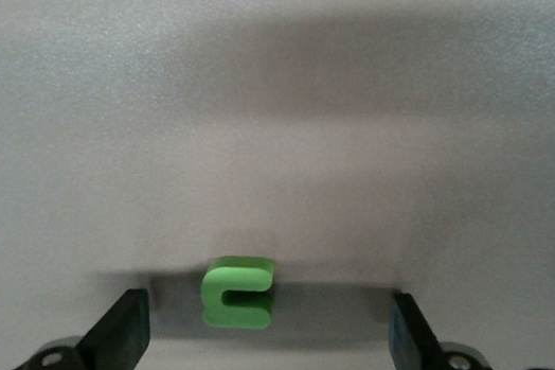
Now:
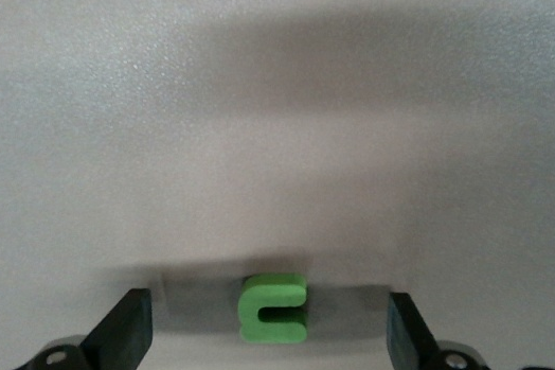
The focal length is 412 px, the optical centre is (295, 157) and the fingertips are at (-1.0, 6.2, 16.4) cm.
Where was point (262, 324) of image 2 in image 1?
[225, 308]
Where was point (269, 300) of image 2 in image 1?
[233, 283]
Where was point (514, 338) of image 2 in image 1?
[485, 338]
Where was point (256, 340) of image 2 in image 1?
[219, 324]
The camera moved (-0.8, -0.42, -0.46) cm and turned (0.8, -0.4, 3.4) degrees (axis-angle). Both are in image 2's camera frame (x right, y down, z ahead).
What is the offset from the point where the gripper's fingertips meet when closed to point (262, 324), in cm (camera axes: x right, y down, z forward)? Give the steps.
Match in image 1: (225, 308)
Lens distortion: small
With the camera's turn undone = (225, 308) rotated by (-0.8, 0.4, -3.4) degrees = (237, 318)
Disparity in x = 237 - 262 = -25 px
Pixels from centre = 237 - 295 = -58 px
Depth = (focal length × move right - pixels from centre × move ahead) / disparity = (412 × (-0.8) - (-58) × (-0.46)) / (-25) = (-329.6 - 26.68) / (-25) = -356.28 / (-25) = 14.3 cm
Right of the camera = (x - centre x) × depth / focal length = (262 - 295) × 14.3 / 412 = -1.1 cm
Down from the camera = (y - centre y) × depth / focal length = (324 - 157) × 14.3 / 412 = 5.8 cm
Offset = (right, down, depth) - fingertips = (-1.1, 5.8, 14.3) - (-1.0, 6.2, 16.4) = (-0.1, -0.4, -2.1) cm
Between the fingers? yes
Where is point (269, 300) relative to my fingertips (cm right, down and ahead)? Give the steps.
Match in image 1: (233, 283)
Lens distortion: small
With the camera's turn undone = (233, 283) rotated by (-0.8, 0.4, -3.4) degrees = (243, 293)
Disparity in x = 243 - 269 = -26 px
Pixels from centre = 243 - 295 = -52 px
Depth = (focal length × move right - pixels from centre × move ahead) / disparity = (412 × (-0.8) - (-52) × (-0.46)) / (-26) = (-329.6 - 23.92) / (-26) = -353.52 / (-26) = 13.6 cm
Right of the camera = (x - centre x) × depth / focal length = (269 - 295) × 13.6 / 412 = -0.9 cm
Down from the camera = (y - centre y) × depth / focal length = (300 - 157) × 13.6 / 412 = 4.7 cm
Offset = (right, down, depth) - fingertips = (-0.9, 4.7, 13.6) - (-1.0, 6.2, 16.4) = (0.1, -1.5, -2.8) cm
Between the fingers? maybe
